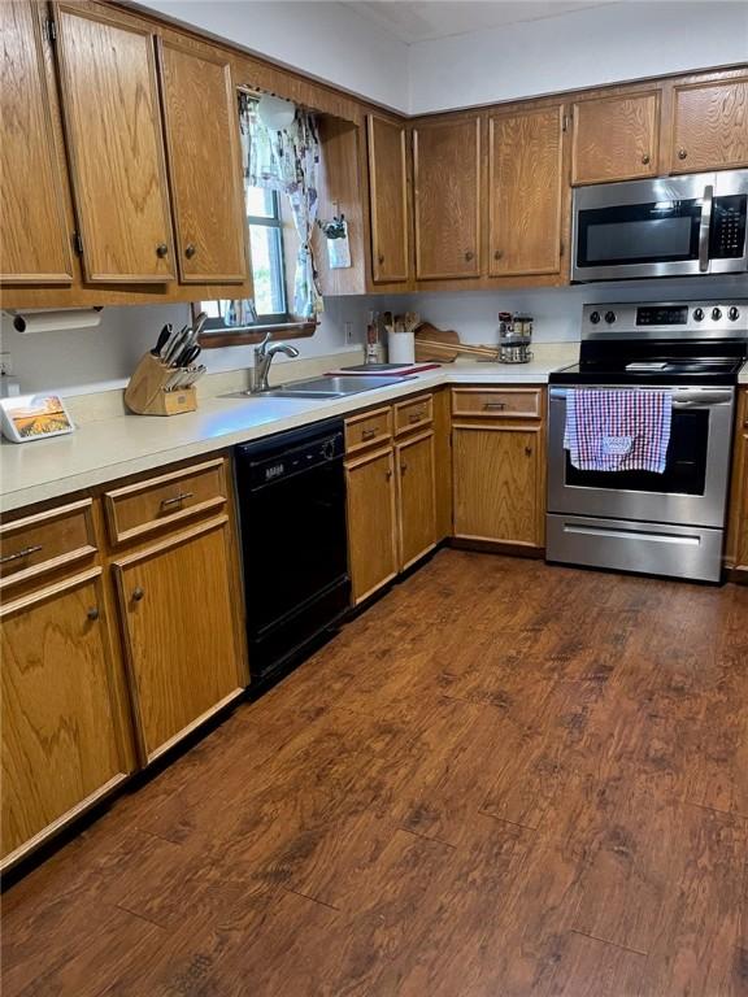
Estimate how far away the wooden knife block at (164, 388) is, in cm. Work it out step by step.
Opposite edges: (123, 393), (196, 393)
Actual span ~ 25.5 cm
Apparent span = 196 - 123 = 73 px
Focal length ~ 740 px
Distance from the camera = focal length * actual span / apparent span = 740 * 25.5 / 73 = 258.5 cm
